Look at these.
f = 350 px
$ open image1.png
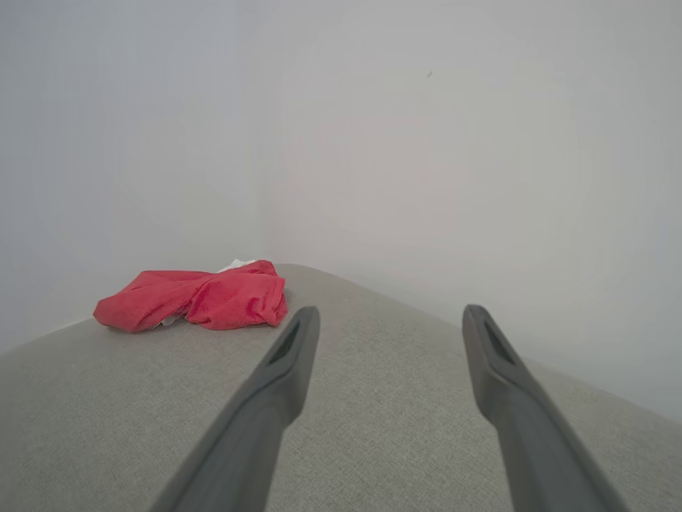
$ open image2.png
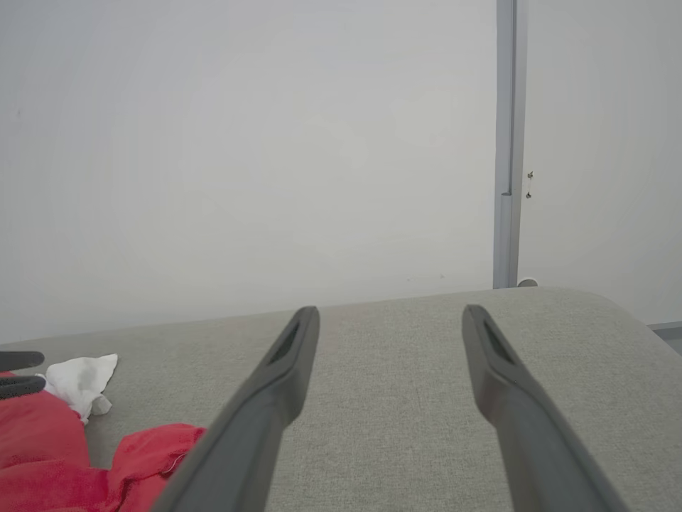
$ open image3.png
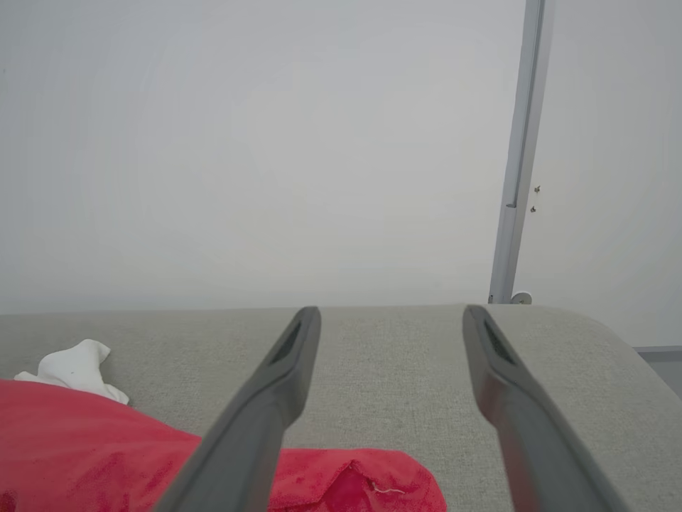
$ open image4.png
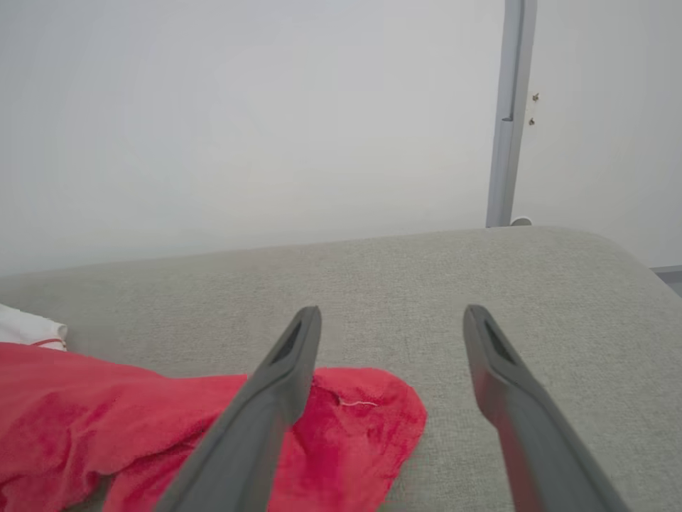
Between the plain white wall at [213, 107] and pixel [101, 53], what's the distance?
6.0 in
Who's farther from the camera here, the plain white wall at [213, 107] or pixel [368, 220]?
pixel [368, 220]
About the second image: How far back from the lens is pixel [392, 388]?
13.5 in
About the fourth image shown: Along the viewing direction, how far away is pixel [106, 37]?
19.2 in
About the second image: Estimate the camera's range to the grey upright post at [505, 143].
22.6 in
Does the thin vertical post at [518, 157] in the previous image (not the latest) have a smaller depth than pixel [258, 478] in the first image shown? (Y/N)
N
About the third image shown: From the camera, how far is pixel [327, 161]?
22.8 in
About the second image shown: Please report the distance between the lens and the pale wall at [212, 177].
24.6 in
